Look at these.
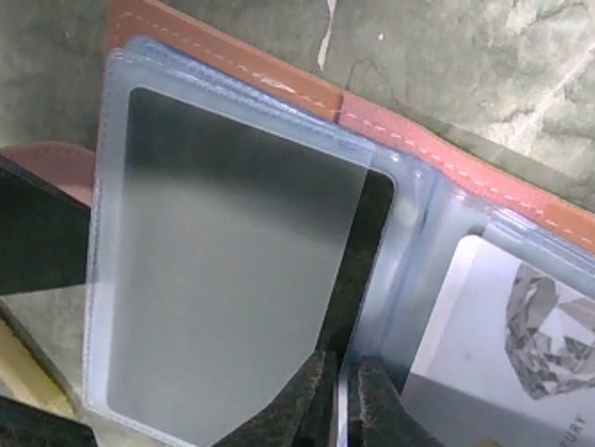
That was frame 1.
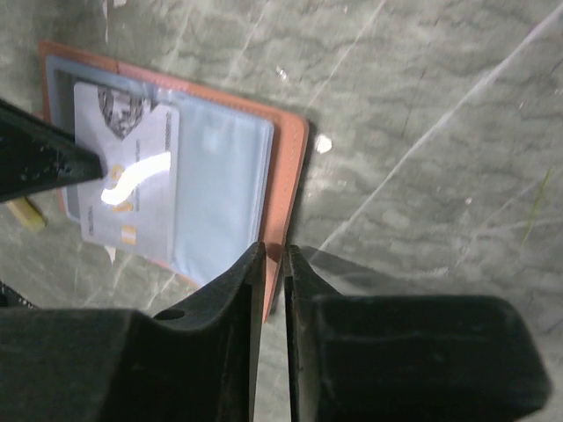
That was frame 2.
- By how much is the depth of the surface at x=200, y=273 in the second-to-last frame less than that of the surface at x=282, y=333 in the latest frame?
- 2.4 cm
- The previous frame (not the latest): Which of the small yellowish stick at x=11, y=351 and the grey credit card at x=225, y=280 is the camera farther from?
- The small yellowish stick
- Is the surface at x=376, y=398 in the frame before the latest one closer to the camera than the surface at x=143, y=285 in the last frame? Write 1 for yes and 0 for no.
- 1
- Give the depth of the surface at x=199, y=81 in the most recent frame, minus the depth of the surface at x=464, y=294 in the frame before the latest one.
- 2.6 cm
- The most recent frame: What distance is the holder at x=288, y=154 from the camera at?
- Approximately 13.6 cm
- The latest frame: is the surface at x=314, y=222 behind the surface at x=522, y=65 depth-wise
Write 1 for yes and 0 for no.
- 1
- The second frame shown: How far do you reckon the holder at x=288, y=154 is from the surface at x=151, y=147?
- Approximately 6.9 cm
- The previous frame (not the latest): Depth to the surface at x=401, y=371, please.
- Approximately 13.4 cm
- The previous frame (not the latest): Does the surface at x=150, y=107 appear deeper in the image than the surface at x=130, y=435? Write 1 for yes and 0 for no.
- 0
